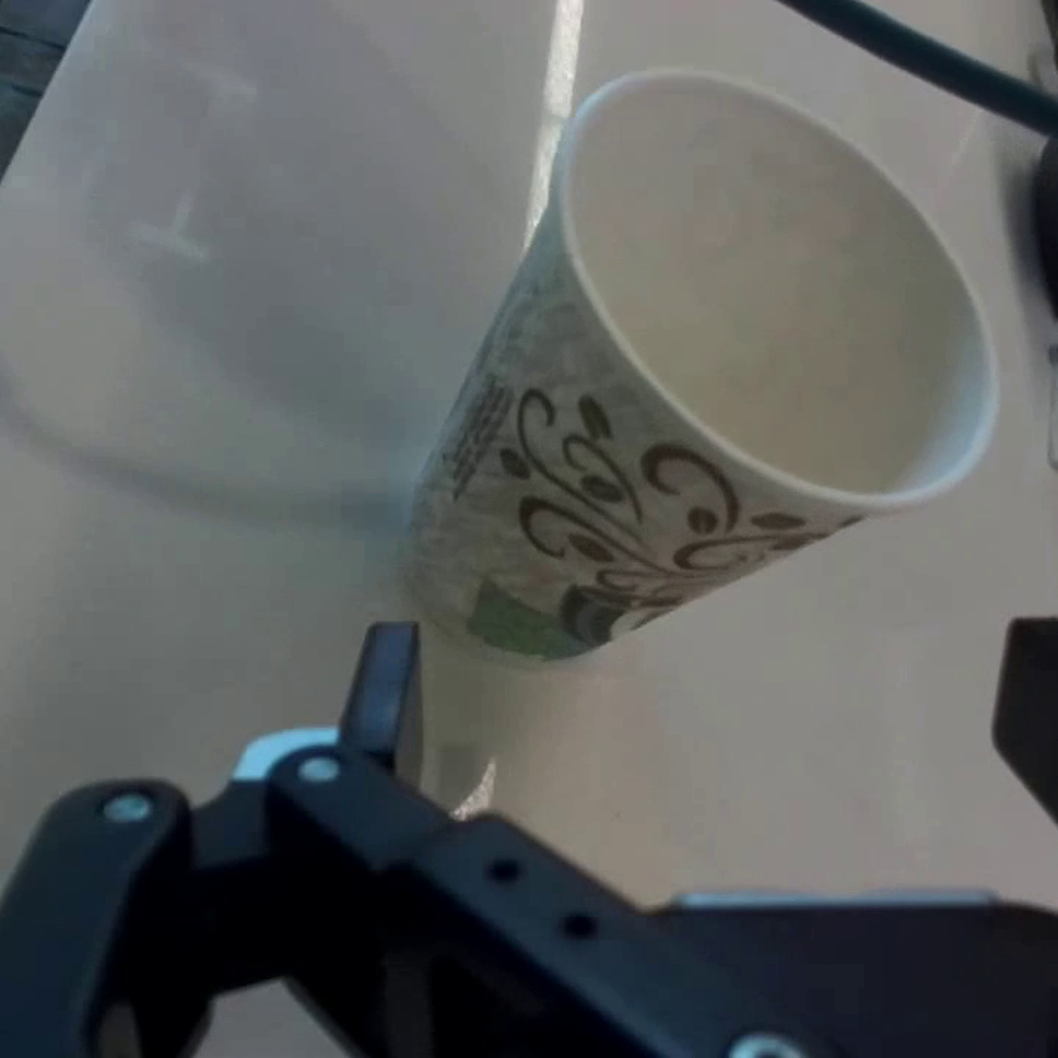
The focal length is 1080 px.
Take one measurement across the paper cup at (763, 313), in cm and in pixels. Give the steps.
Physical size: about 10.3 cm
Edge pixels: (633, 629), (838, 135)
Size in pixels = sqrt((838 - 633)^2 + (629 - 135)^2) = 535 px
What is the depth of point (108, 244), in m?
0.263
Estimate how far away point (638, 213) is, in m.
0.212
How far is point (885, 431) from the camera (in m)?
0.206
